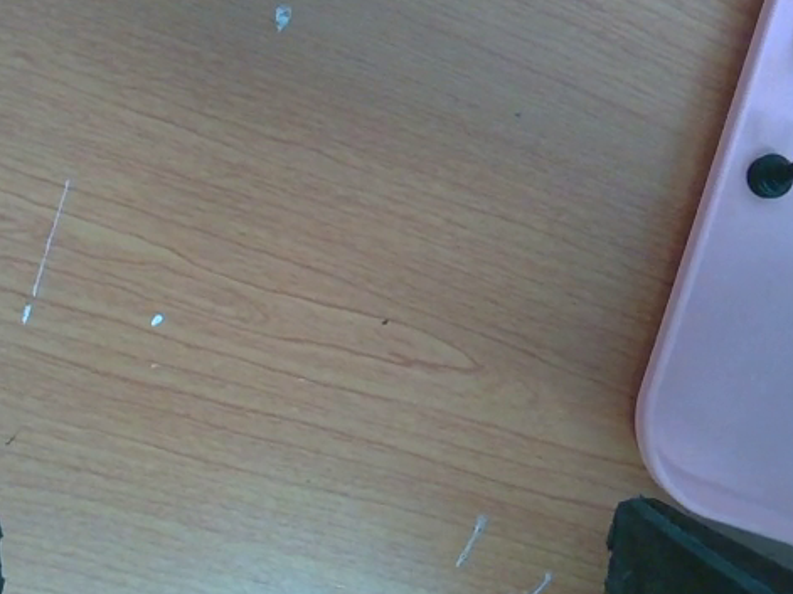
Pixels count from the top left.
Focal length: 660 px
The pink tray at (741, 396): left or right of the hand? right
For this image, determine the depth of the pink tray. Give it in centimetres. 23.5 cm
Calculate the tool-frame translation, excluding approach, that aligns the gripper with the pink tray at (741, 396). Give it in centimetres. right 15.8 cm, then down 5.8 cm
